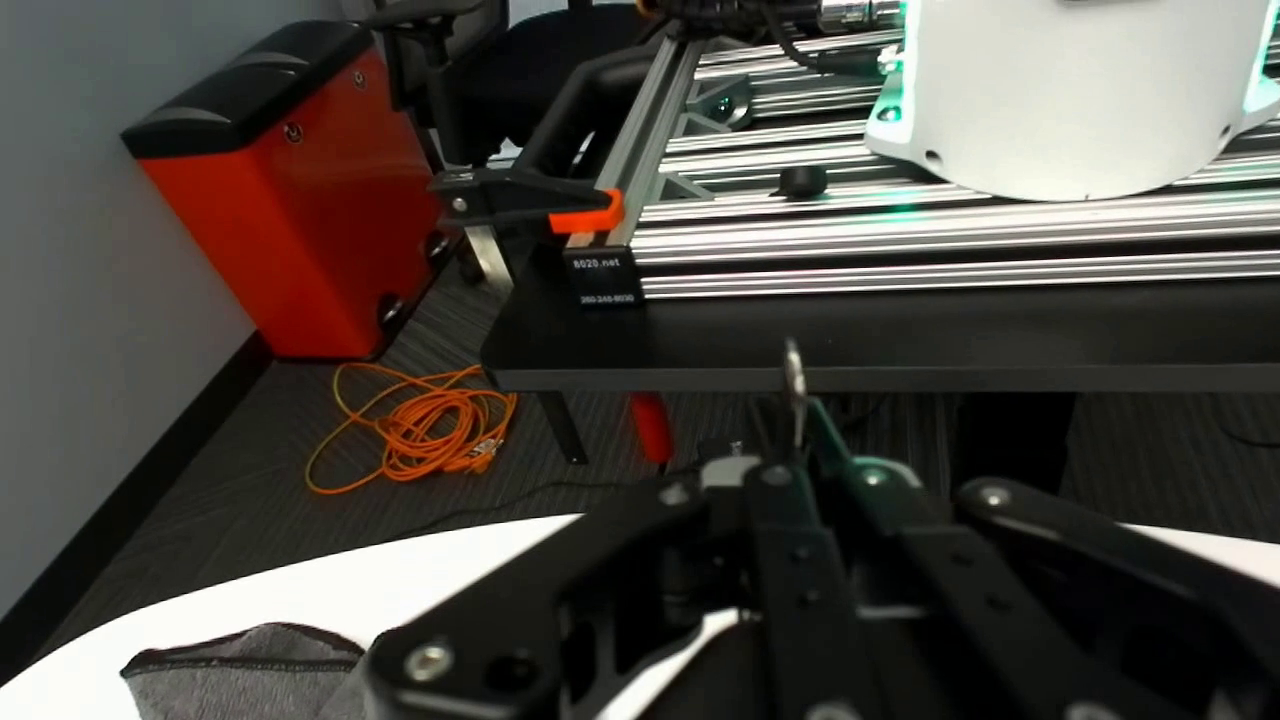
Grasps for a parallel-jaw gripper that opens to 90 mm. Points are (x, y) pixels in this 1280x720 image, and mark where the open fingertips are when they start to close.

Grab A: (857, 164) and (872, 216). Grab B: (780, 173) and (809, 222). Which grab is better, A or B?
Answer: B

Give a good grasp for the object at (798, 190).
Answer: [[743, 196], [860, 192]]

